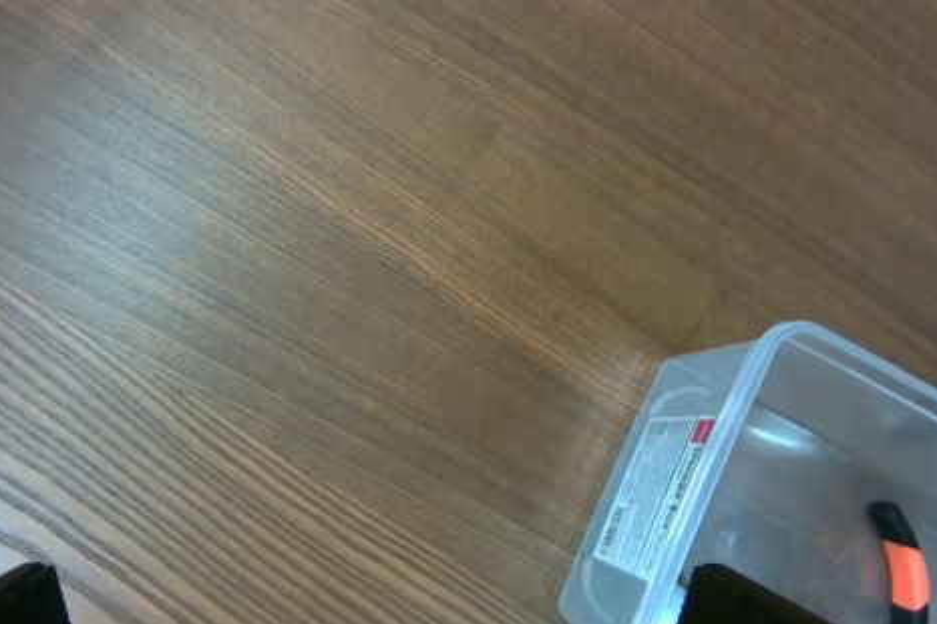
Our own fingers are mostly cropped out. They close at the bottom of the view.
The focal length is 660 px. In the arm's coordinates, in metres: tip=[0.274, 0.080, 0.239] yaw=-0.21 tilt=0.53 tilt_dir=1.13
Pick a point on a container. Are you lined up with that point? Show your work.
Container: pixel (787, 431)
Going straight down, the gripper lands at: (312, 456)
Gap right in the picture: about 0.280 m
Gap up in the picture: about 0.014 m
Picture right, in the arm's axes = (cos(yaw), sin(yaw)) = (cos(-0.21), sin(-0.21)) = (0.978, -0.208)
Picture up, in the arm's axes = (-sin(yaw), cos(yaw)) = (0.208, 0.978)
Move = gap right * picture right + gap up * picture up = 0.280 * (0.978, -0.208) + 0.014 * (0.208, 0.978) = (0.277, -0.045) m
New position = tip + move = (0.274, 0.080) + (0.277, -0.045) = (0.551, 0.035) m
Distance to move = sqrt(0.277^2 + (-0.045)^2) = 0.281 m
Lined up (within 0.02 m)? 0.281 >= 0.02, so no
